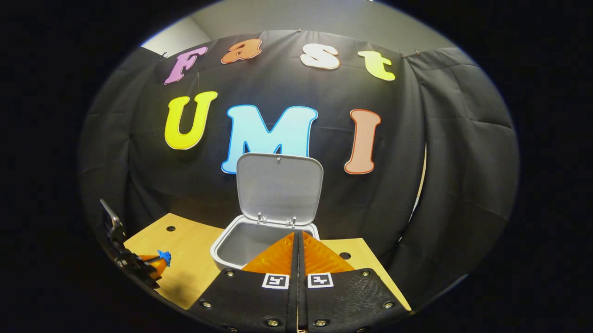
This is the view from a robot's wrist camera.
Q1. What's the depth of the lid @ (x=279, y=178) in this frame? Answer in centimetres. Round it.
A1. About 31 centimetres.

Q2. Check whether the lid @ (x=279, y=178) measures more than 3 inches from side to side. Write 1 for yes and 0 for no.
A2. 1

